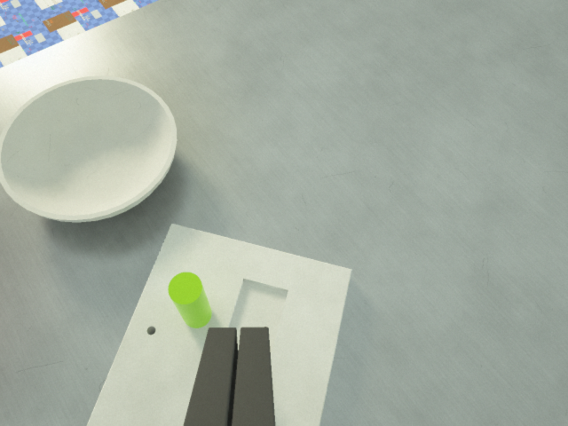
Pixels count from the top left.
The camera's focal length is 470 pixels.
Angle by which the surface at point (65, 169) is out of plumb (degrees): 90
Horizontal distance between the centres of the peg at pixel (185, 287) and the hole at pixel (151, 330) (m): 0.026
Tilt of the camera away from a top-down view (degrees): 28
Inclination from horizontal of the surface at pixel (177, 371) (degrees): 0
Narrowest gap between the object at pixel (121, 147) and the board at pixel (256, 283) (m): 0.021
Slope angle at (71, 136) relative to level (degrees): 22
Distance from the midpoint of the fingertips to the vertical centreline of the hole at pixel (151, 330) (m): 0.065
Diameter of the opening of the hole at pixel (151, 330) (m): 0.005
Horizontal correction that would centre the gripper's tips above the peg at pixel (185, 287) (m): 0.054
